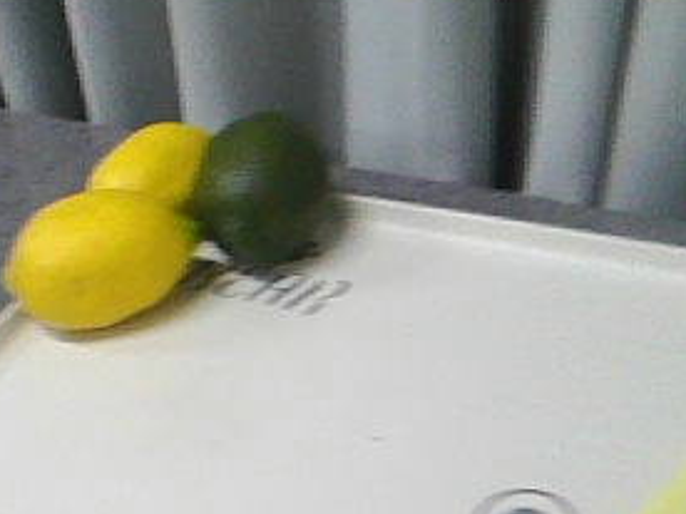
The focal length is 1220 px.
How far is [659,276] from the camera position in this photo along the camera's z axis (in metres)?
0.585

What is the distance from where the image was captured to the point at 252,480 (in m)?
0.494

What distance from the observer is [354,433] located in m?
0.515

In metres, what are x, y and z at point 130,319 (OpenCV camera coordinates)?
(-0.103, 0.030, 0.588)

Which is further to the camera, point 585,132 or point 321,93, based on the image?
point 321,93

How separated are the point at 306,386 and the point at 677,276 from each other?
176mm

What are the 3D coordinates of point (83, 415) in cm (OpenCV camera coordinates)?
(-11.5, 7.1, 53.3)

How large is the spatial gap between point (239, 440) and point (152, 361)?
0.071 meters

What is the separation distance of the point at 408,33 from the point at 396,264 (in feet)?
0.381

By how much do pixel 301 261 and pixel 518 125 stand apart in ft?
0.457

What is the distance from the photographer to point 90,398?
1.778ft

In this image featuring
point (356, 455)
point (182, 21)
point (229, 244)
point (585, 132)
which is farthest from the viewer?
point (182, 21)

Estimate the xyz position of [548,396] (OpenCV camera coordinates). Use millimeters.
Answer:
(84, 58, 526)

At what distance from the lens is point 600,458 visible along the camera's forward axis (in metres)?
0.494

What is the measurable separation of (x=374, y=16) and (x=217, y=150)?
11.0 cm

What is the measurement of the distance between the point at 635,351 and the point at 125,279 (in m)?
0.224

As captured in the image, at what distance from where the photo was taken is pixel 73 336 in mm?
581

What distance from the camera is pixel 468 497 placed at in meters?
0.481

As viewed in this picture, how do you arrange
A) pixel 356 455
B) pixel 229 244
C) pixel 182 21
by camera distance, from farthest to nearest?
pixel 182 21 → pixel 229 244 → pixel 356 455

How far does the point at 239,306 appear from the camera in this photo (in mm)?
590

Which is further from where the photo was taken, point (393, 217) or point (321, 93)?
point (321, 93)

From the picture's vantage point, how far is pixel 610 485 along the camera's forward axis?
48.1cm
